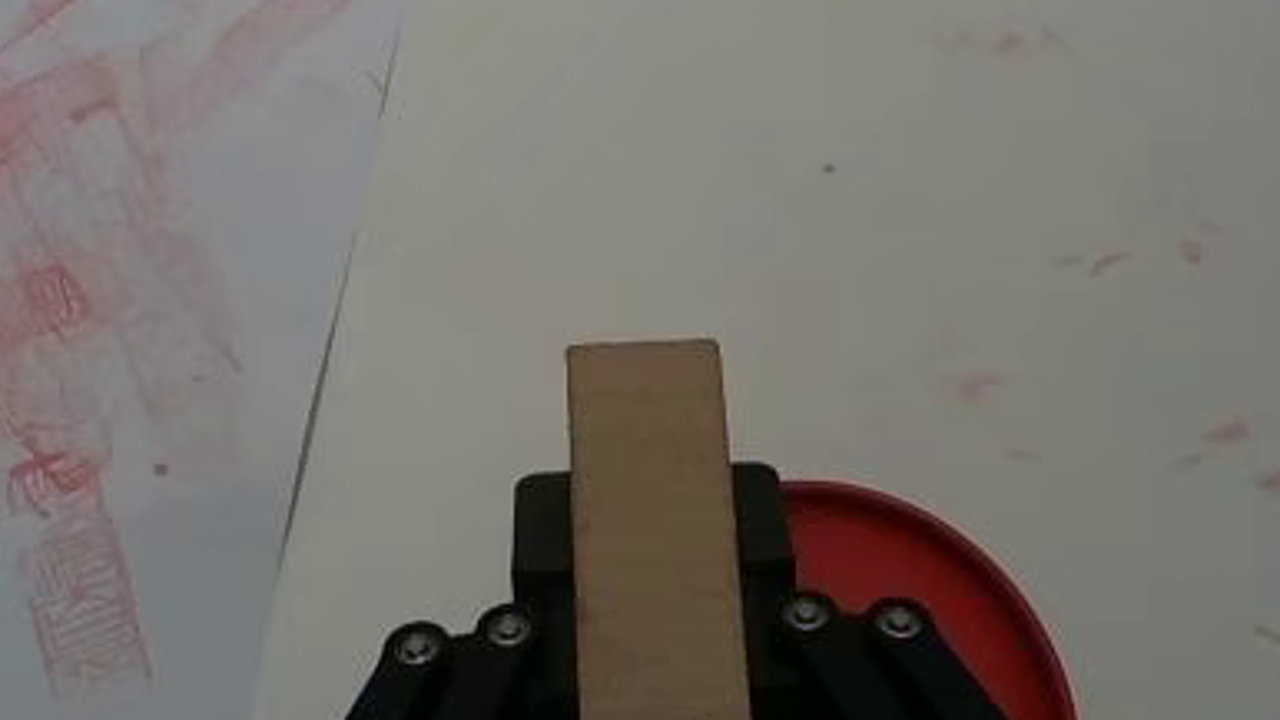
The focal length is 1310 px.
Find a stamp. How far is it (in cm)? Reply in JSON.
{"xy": [648, 472], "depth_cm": 14.6}
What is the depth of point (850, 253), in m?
0.217
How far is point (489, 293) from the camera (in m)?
0.208
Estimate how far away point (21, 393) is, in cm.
19.2
